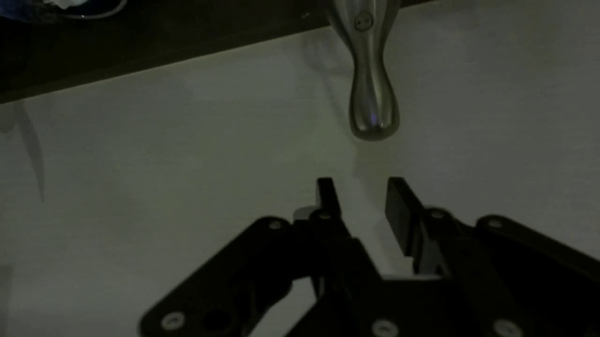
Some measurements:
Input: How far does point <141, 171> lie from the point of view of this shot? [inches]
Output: 15.2 in
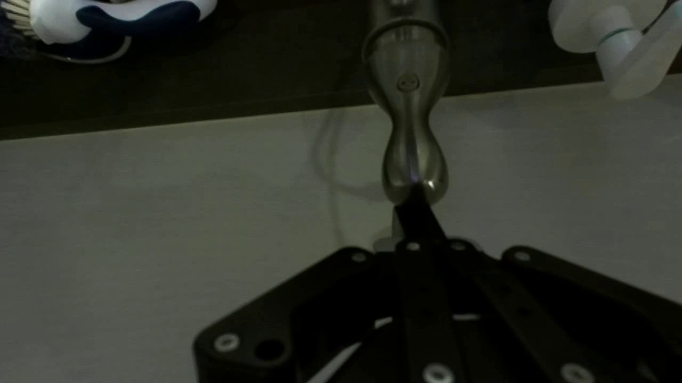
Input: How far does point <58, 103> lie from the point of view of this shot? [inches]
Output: 15.0 in
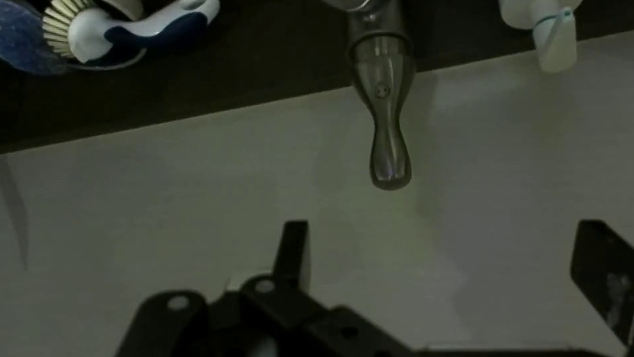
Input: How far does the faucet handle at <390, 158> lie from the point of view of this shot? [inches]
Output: 12.1 in
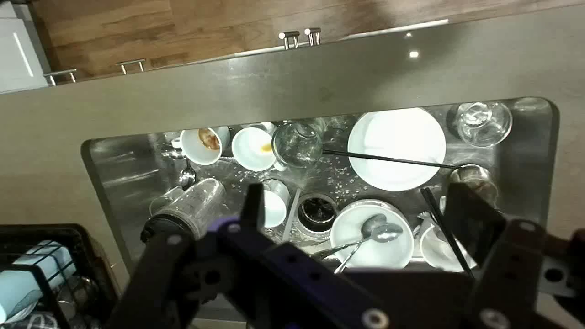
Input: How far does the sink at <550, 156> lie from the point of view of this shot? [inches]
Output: 17.1 in
